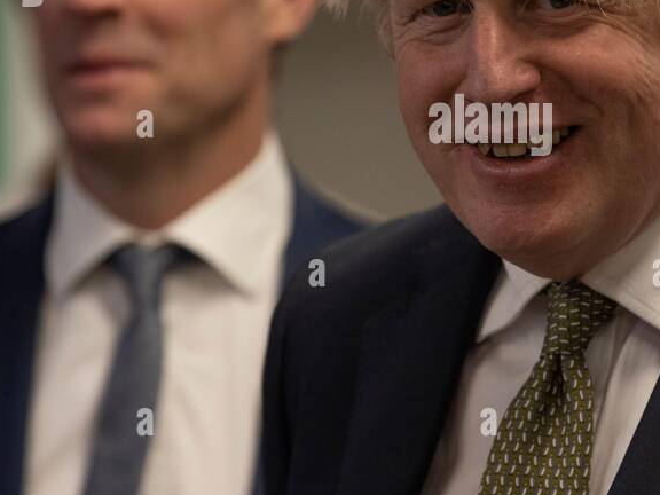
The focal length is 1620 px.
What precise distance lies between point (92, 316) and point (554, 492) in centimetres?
105

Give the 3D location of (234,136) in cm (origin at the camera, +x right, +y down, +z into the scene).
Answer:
(-14, -17, 244)

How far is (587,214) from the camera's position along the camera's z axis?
150 cm

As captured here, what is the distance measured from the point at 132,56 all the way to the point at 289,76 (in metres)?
2.34

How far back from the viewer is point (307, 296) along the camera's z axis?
1.91 meters

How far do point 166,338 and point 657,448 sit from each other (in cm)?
107

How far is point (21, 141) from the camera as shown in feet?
14.5

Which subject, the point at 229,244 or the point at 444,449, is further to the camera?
the point at 229,244

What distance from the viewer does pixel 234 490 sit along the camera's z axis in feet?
7.49

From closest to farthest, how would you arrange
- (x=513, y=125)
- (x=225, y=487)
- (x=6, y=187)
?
(x=513, y=125), (x=225, y=487), (x=6, y=187)

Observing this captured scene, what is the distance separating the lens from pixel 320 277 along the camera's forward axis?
192 centimetres

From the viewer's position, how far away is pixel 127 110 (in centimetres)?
237

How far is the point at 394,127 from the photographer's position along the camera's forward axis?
465cm

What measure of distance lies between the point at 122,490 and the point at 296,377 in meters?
0.50

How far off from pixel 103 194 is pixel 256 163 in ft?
0.75

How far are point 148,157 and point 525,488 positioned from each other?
1.03m

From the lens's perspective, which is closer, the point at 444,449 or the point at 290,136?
the point at 444,449

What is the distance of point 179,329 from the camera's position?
2.40 m

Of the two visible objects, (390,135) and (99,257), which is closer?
(99,257)

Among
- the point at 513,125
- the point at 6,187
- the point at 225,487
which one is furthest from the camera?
the point at 6,187

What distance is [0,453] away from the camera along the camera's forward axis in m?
2.34

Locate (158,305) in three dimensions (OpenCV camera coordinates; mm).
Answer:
(-247, 83, 2393)

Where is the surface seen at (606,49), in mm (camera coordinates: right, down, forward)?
(256, -183, 1477)
